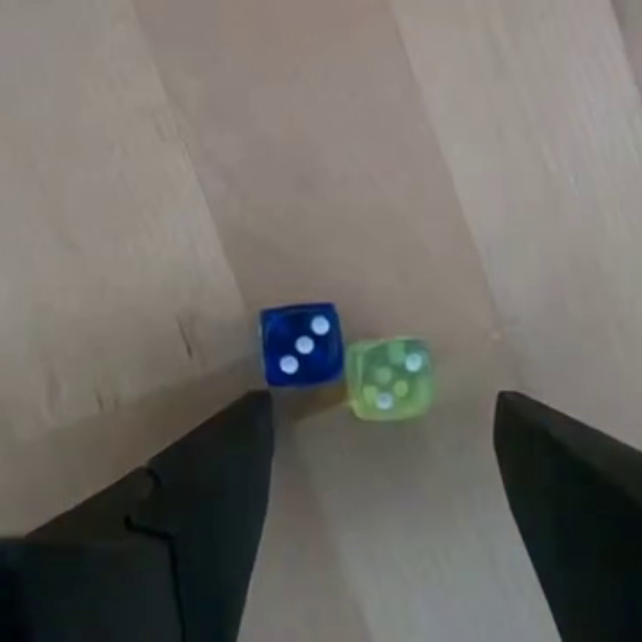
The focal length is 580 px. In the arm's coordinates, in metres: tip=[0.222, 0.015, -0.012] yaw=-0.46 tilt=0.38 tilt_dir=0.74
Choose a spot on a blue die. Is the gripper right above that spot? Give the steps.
Blue die: at (300, 336)
Where the gripper would land: (392, 420)
Error right in the image ~ -0.018 m
Error up in the image ~ 0.017 m
Image right, in the arm's axes = (cos(yaw), sin(yaw)) = (cos(-0.46), sin(-0.46)) = (0.896, -0.444)
Image up, in the arm's axes = (-sin(yaw), cos(yaw)) = (0.444, 0.896)
Move = error right * image right + error up * image up = -0.018 * (0.896, -0.444) + 0.017 * (0.444, 0.896) = (-0.009, 0.023) m
Target = tip + move = (0.222, 0.015) + (-0.009, 0.023) = (0.213, 0.038) m
Distance to move = sqrt((-0.009)**2 + 0.023**2) = 0.025 m
Lined up (within 0.02 m)? 0.025 >= 0.02, so no
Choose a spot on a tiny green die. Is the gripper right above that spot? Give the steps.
Tiny green die: at (387, 362)
Where the gripper would land: (392, 420)
Error right in the image ~ -0.002 m
Error up in the image ~ 0.011 m
Image right, in the arm's axes = (cos(yaw), sin(yaw)) = (cos(-0.46), sin(-0.46)) = (0.896, -0.444)
Image up, in the arm's axes = (-sin(yaw), cos(yaw)) = (0.444, 0.896)
Move = error right * image right + error up * image up = -0.002 * (0.896, -0.444) + 0.011 * (0.444, 0.896) = (0.003, 0.011) m
Target = tip + move = (0.222, 0.015) + (0.003, 0.011) = (0.225, 0.026) m
Distance to move = sqrt(0.003**2 + 0.011**2) = 0.011 m
Lined up (within 0.02 m)? 0.011 < 0.02, so yes
